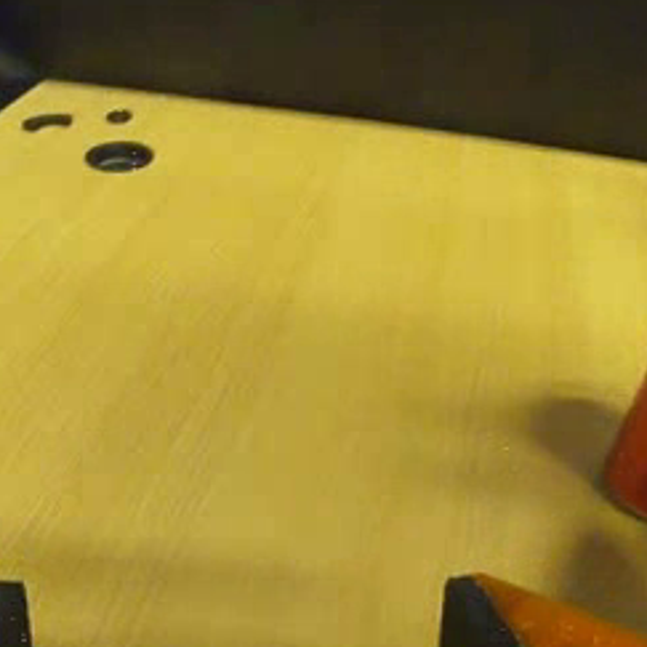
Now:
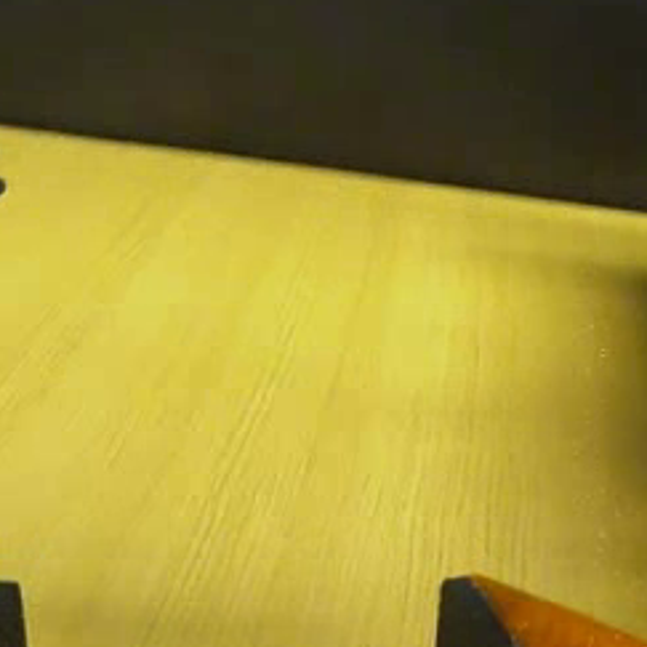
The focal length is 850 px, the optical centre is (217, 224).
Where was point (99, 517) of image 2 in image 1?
[358, 515]
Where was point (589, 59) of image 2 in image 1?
out of view
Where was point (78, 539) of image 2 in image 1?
[341, 540]
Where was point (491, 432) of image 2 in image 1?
out of view
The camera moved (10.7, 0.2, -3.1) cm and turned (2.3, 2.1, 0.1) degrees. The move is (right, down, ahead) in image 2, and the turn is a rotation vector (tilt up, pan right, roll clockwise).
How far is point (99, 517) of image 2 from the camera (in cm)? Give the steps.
Match in image 1: (358, 515)
Lens distortion: too large to triangulate
Estimated depth ≈ 38.5 cm
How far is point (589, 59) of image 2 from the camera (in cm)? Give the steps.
Match in image 1: out of view, so can't triangulate
Estimated depth ≈ 57.2 cm
